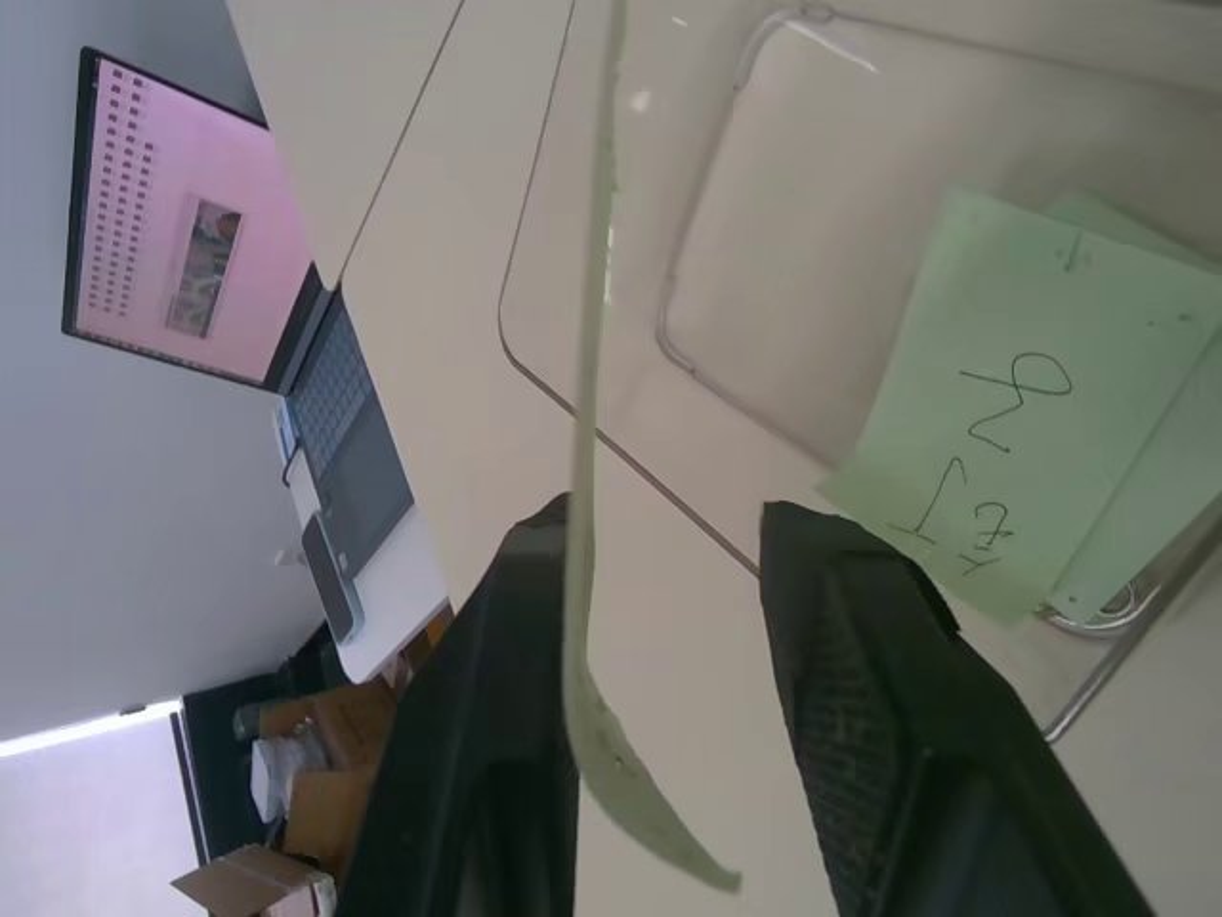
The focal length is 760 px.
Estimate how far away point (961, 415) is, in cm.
15.4
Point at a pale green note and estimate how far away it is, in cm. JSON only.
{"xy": [1051, 342], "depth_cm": 14.0}
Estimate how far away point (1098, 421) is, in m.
0.135
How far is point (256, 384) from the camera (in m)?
0.965
